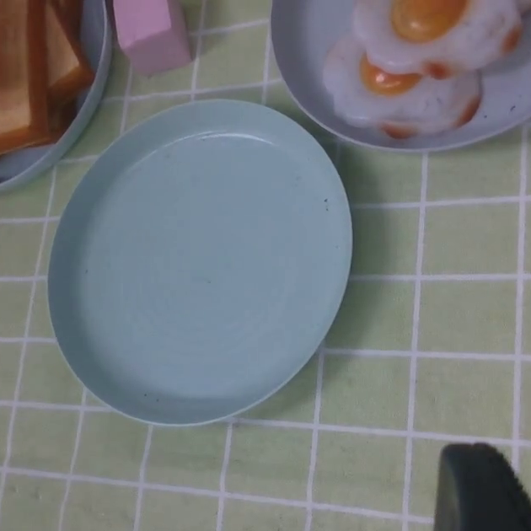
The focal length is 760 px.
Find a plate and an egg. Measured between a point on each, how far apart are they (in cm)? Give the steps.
Plate: pixel (199, 270), depth: about 43.3 cm
Egg: pixel (404, 104), depth: about 40.0 cm
Difference in the image plane: about 13.9 cm
Depth difference = 43.3 - 40.0 = 3.3 cm
Distance = sqrt(difference in the image plane^2 + depth difference^2) = sqrt(13.9^2 + 3.3^2) = 14.3 cm
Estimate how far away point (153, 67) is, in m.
0.471
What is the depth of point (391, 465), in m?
0.369
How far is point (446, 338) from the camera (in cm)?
37.2
